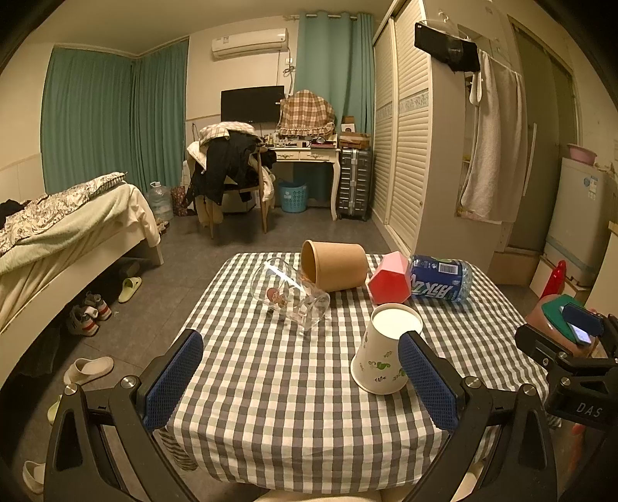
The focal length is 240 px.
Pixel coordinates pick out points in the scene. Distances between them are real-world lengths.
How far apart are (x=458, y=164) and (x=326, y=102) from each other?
1.73 metres

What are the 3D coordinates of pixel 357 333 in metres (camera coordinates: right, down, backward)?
(0.076, 0.092, -0.302)

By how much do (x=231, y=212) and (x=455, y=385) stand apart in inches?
98.79

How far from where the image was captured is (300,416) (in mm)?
199

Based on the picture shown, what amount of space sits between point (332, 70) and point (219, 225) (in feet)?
6.78

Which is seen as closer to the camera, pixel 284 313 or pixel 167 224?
pixel 284 313

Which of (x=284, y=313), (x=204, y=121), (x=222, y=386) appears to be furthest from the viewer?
(x=204, y=121)

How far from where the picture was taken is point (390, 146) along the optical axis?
1.70 meters

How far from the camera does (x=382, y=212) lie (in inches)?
78.95

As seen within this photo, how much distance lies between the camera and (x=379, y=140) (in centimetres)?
202.2

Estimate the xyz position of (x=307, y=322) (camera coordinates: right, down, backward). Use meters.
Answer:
(0.010, 0.077, -0.305)

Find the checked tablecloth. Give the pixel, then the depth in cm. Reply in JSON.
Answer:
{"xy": [293, 393], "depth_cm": 22.3}

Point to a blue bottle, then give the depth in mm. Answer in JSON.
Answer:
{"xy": [440, 278], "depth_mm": 328}

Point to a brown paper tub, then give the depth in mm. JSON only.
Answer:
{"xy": [333, 265], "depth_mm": 341}

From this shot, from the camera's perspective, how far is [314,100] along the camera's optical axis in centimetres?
205.5

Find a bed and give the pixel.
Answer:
(58,231)

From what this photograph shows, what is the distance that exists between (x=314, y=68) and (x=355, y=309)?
106.85 inches

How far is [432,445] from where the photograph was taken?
0.15m

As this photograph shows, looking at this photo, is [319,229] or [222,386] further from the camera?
[319,229]

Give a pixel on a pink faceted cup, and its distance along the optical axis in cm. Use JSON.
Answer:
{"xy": [390, 278], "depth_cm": 33.0}

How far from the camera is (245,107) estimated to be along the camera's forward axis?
2166 mm

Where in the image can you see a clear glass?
(287,295)

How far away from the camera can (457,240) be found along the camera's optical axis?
1127 mm
